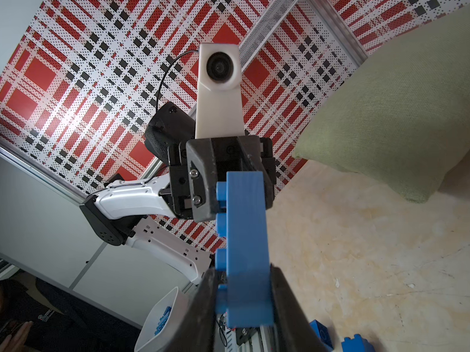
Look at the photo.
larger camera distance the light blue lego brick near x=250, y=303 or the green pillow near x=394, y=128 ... The green pillow
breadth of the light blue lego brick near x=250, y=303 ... 0.8 in
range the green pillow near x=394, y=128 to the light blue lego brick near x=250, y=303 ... 14.0 in
